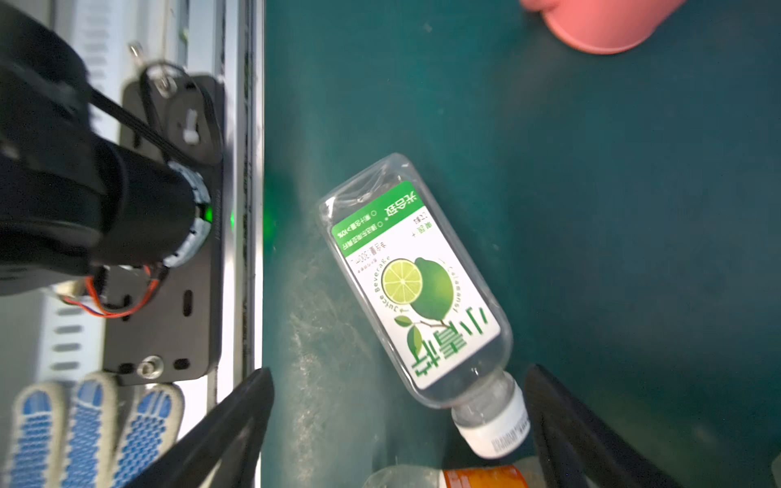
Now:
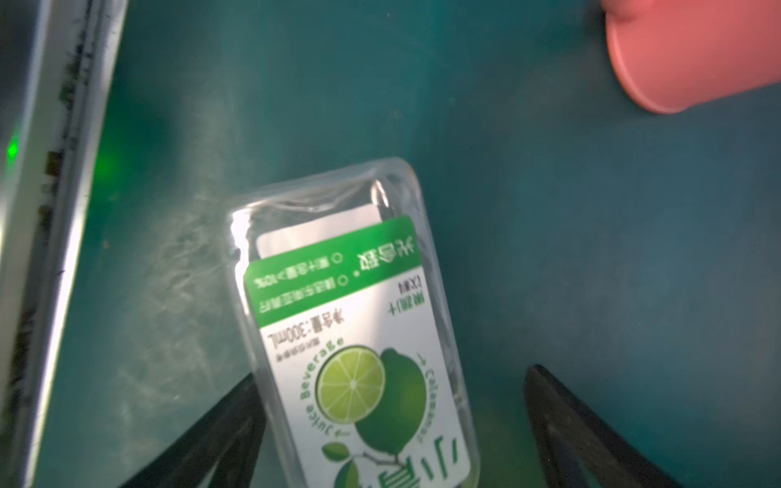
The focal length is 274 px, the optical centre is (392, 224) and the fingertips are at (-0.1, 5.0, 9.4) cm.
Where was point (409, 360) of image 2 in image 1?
[434, 262]
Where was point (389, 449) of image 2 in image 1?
[435, 317]
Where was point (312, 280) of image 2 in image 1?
[364, 227]
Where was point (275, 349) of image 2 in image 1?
[355, 267]
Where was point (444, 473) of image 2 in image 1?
[479, 330]
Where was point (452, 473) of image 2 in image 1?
[486, 330]
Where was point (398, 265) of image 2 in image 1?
[409, 208]
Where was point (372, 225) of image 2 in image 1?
[389, 191]
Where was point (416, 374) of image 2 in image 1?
[441, 270]
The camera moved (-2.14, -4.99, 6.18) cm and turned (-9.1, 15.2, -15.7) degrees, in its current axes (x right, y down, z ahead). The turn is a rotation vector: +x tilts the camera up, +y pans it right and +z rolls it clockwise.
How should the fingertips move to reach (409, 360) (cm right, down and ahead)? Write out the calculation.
Same point in image 1: (434, 262)
Lens distortion: small
Corrected for the turn = (434, 262) rotated by (9.1, -15.2, 15.7) degrees = (356, 218)
Shift in y = 218 − 360 = -142 px
Pixels from centre = 218 − 224 = -6 px
Depth = (focal length × move down − pixels from centre × move ahead) / shift = (274 × (-4.99) − (-6) × 6.18) / (-142) = (-1367.26 − (-37.08)) / (-142) = -1330.18 / (-142) = 9.4 cm
Right of the camera ≈ 0.6 cm
Down from the camera ≈ 4.4 cm
From the fingertips = (right, down, depth) − fingertips = (0.6, 4.4, 9.4) − (-0.1, 5.0, 9.4) = (0.7, -0.6, 0.0) cm
Between the fingers? yes
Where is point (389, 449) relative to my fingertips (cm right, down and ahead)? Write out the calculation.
Same point in image 1: (435, 317)
Lens distortion: small
Corrected for the turn = (435, 317) rotated by (9.1, -15.2, 15.7) degrees = (342, 269)
Shift in y = 269 − 449 = -180 px
Pixels from centre = 269 − 224 = 45 px
Depth = (focal length × move down − pixels from centre × move ahead) / shift = (274 × (-4.99) − 45 × 6.18) / (-180) = (-1367.26 − 278.1) / (-180) = -1645.36 / (-180) = 9.1 cm
Right of the camera ≈ -0.1 cm
Down from the camera ≈ 7.0 cm
From the fingertips = (right, down, depth) − fingertips = (-0.1, 7.0, 9.1) − (-0.1, 5.0, 9.4) = (0.0, 2.0, -0.3) cm
Between the fingers? maybe
